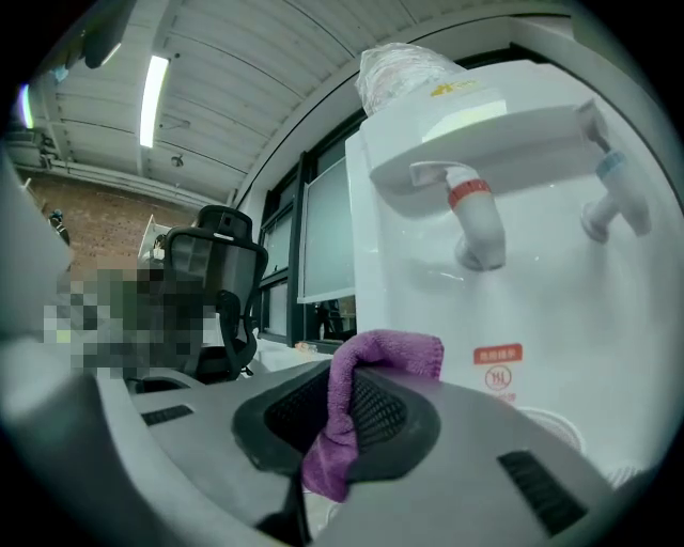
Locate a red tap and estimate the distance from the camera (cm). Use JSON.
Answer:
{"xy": [475, 219], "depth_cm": 6.2}

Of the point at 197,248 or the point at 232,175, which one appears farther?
the point at 232,175

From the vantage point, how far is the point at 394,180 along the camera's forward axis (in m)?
0.13

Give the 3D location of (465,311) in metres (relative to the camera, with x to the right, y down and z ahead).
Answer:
(0.087, 0.023, 0.097)

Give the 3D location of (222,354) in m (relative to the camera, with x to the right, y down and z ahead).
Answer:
(-0.537, 0.341, 0.590)

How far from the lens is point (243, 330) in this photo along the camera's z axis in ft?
2.52

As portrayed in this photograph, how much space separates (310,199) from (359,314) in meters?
1.63

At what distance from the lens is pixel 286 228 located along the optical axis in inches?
67.26

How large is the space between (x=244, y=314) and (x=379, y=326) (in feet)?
2.90

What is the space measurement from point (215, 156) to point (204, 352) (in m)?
2.71

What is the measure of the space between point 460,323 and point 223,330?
0.83m

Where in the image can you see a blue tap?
(613,197)

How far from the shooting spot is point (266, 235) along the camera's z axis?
2.06 metres

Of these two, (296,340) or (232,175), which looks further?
(232,175)

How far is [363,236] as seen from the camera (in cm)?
13.0

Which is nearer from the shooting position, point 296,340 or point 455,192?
point 455,192

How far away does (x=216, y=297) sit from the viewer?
64.7cm

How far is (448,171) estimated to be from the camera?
0.243 ft

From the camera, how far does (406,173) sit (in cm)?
12.5
